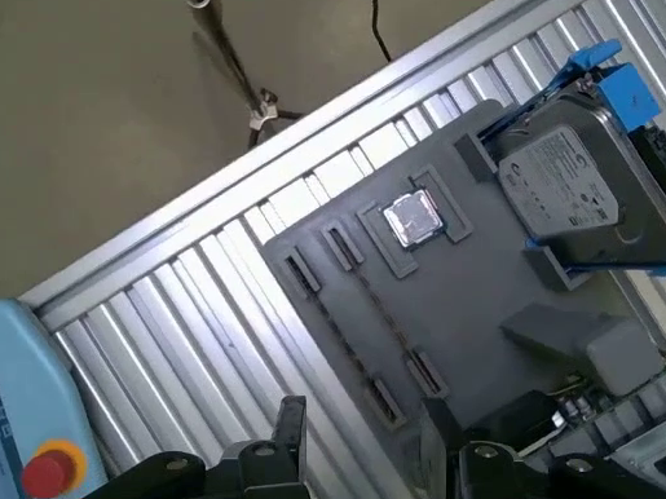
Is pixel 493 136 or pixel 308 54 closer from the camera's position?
pixel 493 136

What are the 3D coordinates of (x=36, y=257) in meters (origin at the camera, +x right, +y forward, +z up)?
(-0.657, 1.119, -0.019)

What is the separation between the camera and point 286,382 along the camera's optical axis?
377 millimetres

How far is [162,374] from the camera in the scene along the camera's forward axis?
37.6 cm

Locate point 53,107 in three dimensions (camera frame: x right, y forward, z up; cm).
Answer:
(-62.1, 112.3, 31.5)

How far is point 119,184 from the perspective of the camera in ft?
3.669

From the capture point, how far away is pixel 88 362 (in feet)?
1.226

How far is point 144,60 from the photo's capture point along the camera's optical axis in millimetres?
1123

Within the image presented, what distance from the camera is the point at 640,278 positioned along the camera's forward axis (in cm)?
38.2

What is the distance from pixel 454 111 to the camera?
1.254ft

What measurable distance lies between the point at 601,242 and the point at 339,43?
982 mm

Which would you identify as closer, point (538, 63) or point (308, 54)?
point (538, 63)

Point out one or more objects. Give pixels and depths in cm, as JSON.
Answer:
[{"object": "small square chip", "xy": [411, 217], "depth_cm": 36.0}]

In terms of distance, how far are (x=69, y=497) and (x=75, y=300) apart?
0.135 metres

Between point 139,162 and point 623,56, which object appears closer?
point 623,56

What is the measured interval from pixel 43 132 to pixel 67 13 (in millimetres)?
271

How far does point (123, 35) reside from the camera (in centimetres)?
112.5

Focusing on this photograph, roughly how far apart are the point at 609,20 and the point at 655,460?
0.324 meters
